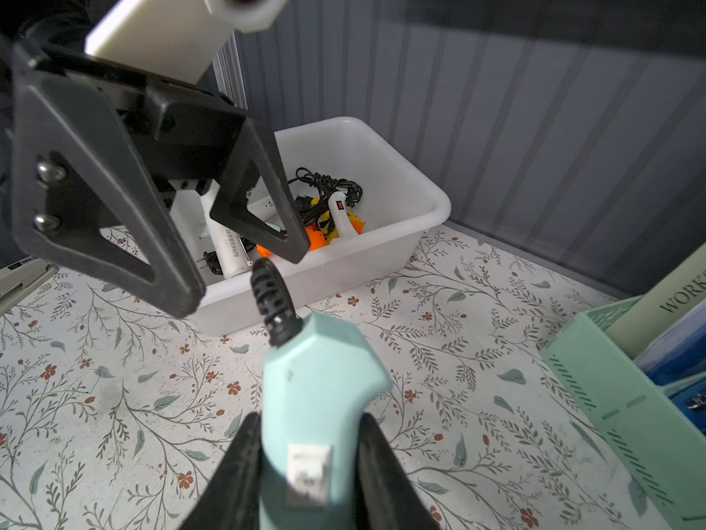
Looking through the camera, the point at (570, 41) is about 405 millimetres away.
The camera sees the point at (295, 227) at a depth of 177 millimetres.
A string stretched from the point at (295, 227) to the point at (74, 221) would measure 106 millimetres.
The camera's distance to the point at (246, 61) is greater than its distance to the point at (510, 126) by 195 millimetres.
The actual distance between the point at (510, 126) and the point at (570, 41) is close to 109 millimetres.
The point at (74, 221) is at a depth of 108 millimetres.
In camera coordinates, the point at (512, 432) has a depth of 361 millimetres.
